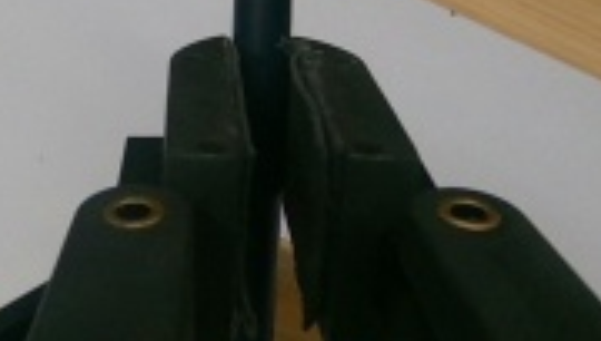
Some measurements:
1. Point 28,208 — depth? Tell me briefly.
Around 23.9cm.
2. Along the viewing direction, how far away is point 111,165? Tell me briefly.
Depth: 25.0cm.
3. Which one's further back, point 442,38 or point 362,242? Tell me briefly.
Farther: point 442,38
4. For this image, determine the depth of point 505,71. Tell me briefly.
28.4cm from the camera.
5. Camera-to-point 532,178 range? Tell me briefly.
26.1cm or so.
6. How far off is point 435,8 from whoever took this picture? Answer in a sentence.
Its depth is about 29.8cm.
7. Please compute the straight-line distance between point 111,165 and point 532,178. Tell me briefly.
Straight line: 14.4cm.
